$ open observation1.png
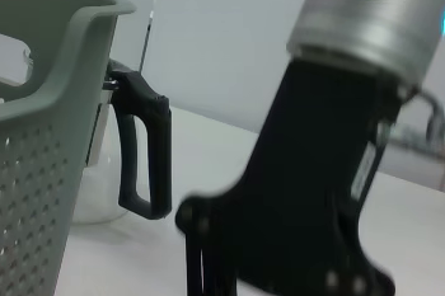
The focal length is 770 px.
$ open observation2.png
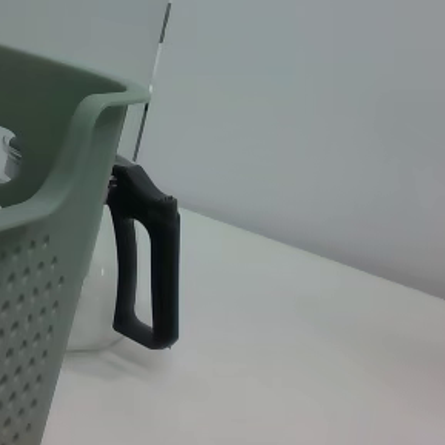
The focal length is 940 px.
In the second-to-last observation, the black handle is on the left.
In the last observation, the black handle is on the left.
